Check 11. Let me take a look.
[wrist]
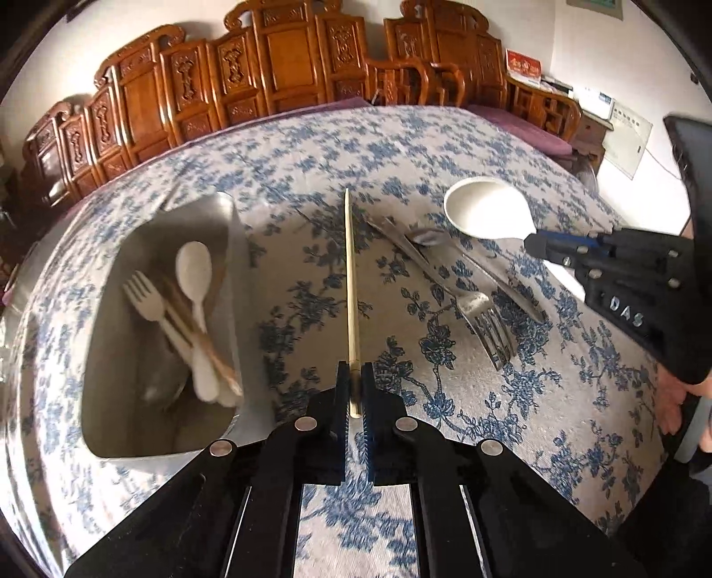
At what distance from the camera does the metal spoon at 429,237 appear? I'd say 0.237 metres.
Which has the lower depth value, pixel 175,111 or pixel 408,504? Closer: pixel 408,504
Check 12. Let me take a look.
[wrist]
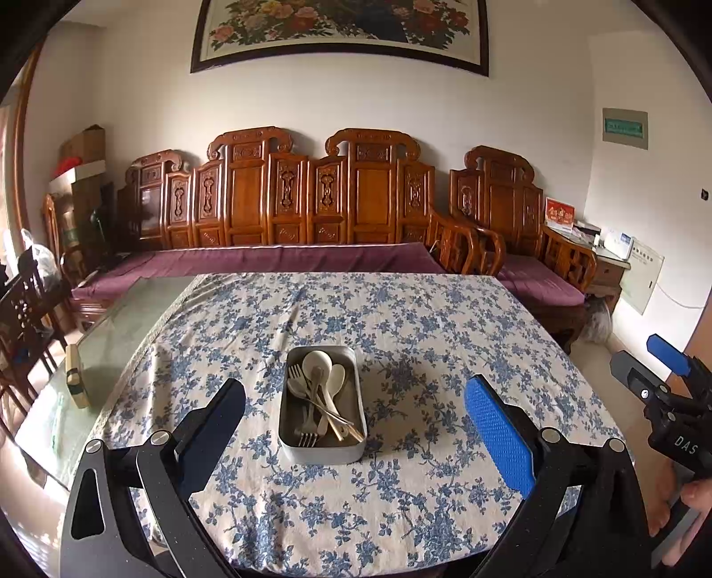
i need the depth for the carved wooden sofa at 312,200 About 1.405 metres.
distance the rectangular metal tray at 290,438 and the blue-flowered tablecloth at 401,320 0.401 metres
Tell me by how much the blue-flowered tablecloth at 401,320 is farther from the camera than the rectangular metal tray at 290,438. The blue-flowered tablecloth at 401,320 sits 0.301 metres further back.
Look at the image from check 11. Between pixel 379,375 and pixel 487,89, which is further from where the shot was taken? Pixel 487,89 is further away.
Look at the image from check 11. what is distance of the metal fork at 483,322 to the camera The camera is 0.166 metres from the metal fork at 483,322.
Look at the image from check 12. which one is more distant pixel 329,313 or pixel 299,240 Farther: pixel 299,240
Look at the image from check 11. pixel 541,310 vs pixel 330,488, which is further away That's pixel 541,310.
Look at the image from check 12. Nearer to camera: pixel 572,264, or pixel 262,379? The closer one is pixel 262,379.
